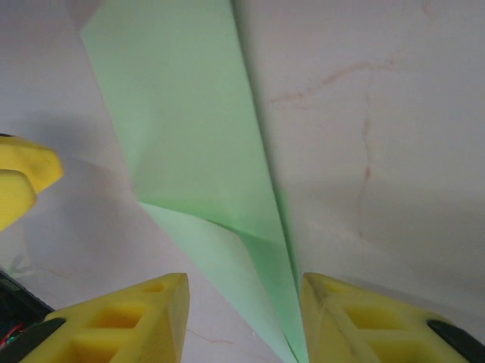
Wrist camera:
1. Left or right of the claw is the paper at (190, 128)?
left
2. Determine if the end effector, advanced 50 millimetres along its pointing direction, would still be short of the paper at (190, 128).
yes
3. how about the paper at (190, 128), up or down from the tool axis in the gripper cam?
up
